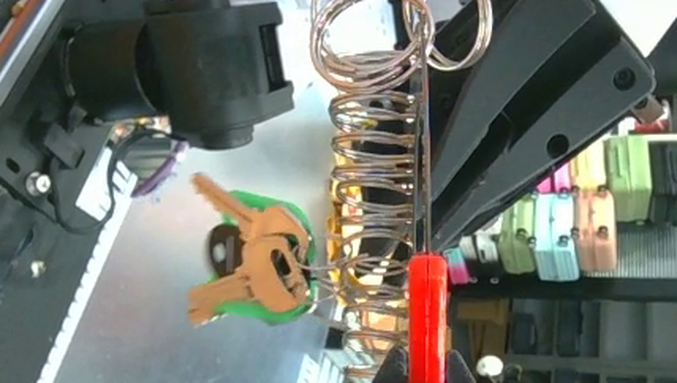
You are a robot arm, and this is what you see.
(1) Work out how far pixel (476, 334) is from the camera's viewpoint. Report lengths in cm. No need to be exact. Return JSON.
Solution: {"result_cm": 417}
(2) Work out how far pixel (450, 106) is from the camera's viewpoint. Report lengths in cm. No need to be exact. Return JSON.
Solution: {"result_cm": 24}
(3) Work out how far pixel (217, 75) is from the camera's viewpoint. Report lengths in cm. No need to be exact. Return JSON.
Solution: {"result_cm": 40}
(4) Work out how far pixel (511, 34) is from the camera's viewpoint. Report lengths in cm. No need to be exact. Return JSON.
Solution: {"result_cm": 23}
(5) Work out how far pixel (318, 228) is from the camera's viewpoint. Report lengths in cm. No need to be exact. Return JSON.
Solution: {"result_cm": 82}
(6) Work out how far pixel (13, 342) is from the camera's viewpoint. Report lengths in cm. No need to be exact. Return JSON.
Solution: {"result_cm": 42}
